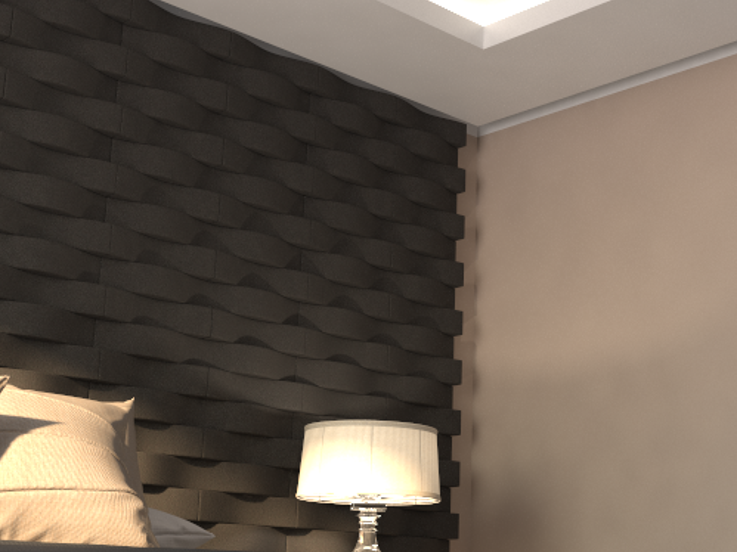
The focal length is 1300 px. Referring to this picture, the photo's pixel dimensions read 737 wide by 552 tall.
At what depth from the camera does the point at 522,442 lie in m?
5.03

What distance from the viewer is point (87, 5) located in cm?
422

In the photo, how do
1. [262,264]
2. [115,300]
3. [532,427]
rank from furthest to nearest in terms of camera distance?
[532,427] > [262,264] > [115,300]

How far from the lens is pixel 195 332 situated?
4311mm

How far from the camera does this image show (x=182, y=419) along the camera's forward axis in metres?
4.25

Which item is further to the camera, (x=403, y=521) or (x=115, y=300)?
(x=403, y=521)

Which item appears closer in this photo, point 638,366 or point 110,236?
point 110,236

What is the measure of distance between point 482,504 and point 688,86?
5.94 ft

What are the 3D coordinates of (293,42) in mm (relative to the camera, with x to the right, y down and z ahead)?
(-266, -841, 4691)

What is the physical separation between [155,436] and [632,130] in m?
2.11

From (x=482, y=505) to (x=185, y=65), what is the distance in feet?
6.75

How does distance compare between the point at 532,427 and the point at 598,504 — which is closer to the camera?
the point at 598,504

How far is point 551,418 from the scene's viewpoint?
4.94 meters

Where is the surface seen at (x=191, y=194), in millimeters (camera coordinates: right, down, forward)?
(-589, -275, 4401)

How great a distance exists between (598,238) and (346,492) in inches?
61.5

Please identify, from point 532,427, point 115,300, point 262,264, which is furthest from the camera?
point 532,427

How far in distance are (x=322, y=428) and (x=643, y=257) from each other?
143cm

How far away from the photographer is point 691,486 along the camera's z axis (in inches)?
173

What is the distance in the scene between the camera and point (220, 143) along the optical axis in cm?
450

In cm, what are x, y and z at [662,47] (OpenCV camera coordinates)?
(105, -82, 458)

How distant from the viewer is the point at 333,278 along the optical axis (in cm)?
476

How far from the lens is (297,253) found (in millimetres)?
4704

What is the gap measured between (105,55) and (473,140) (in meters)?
1.83
